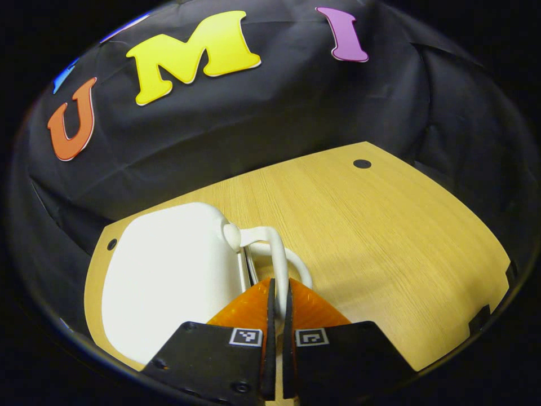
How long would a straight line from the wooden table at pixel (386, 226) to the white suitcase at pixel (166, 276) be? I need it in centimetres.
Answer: 37.0 centimetres
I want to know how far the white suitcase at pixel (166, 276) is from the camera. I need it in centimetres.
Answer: 14.1 centimetres
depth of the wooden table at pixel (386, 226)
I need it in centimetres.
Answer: 30.3 centimetres
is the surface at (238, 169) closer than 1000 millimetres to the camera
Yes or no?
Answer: yes
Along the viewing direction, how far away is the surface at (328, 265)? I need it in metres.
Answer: 0.273 metres
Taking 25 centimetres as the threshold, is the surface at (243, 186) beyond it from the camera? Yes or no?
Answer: yes
